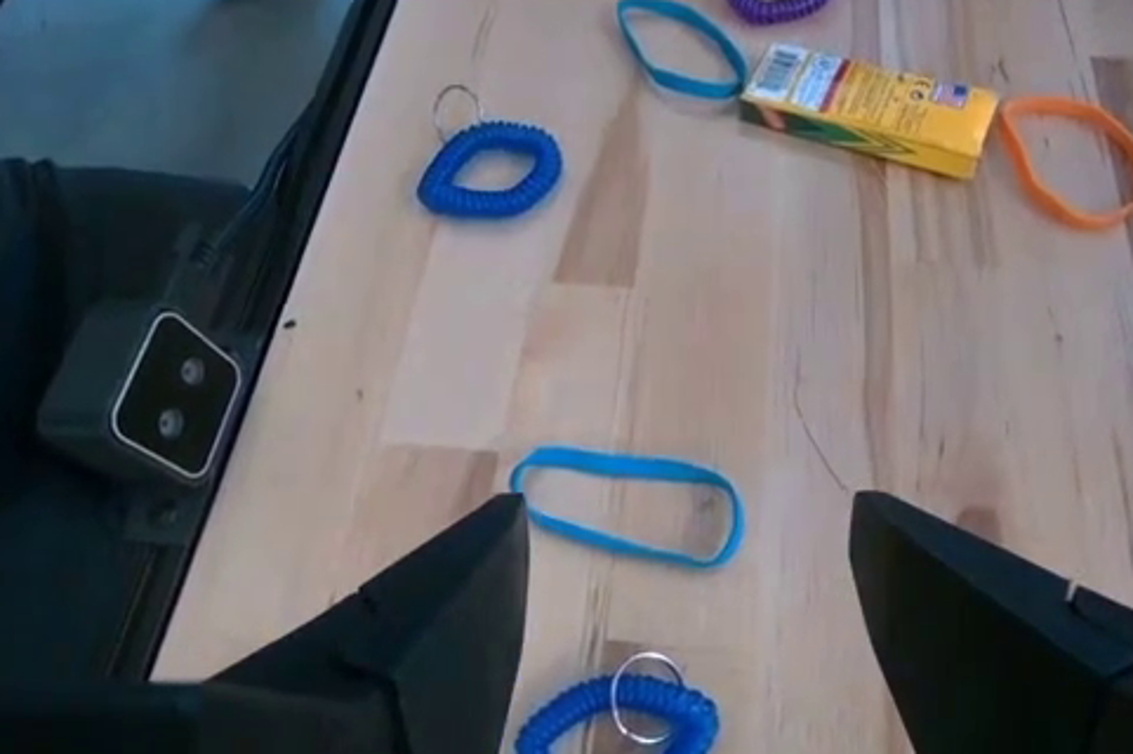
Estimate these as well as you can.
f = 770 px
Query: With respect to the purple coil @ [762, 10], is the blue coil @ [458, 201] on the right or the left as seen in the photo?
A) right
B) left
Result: B
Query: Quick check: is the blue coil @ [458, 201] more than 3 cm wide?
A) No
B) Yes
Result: B
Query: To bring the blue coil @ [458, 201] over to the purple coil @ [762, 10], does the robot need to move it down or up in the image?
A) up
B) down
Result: A
